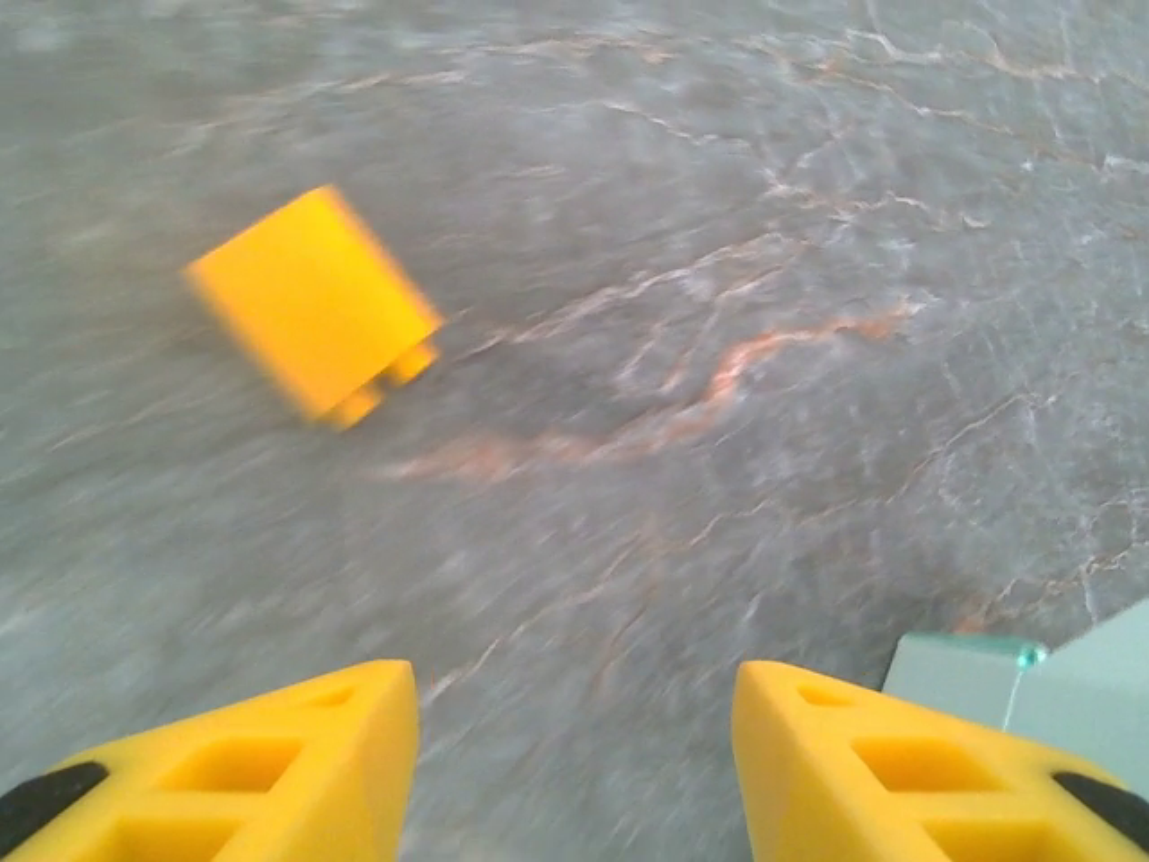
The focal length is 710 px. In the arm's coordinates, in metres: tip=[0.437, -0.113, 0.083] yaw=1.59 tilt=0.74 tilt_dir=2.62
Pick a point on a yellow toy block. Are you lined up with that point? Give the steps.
Yellow toy block: pixel (325, 309)
Spot straight below the gripper: (441, 638)
Gap right in the picture ≈ -0.030 m
Gap up in the picture ≈ 0.068 m
Picture right, in the arm's axes = (cos(yaw), sin(yaw)) = (cos(1.59), sin(1.59)) = (-0.019, 1.000)
Picture up, in the arm's axes = (-sin(yaw), cos(yaw)) = (-1.000, -0.019)
Move = gap right × picture right + gap up × picture up = -0.030 × (-0.019, 1.000) + 0.068 × (-1.000, -0.019) = (-0.067, -0.031) m
Target = tip + move = (0.437, -0.113) + (-0.067, -0.031) = (0.370, -0.144) m
Length of the move = √((-0.067)² + (-0.031)²) = 0.074 m
Lined up (within 0.02 m)? 0.074 ≥ 0.02, so no
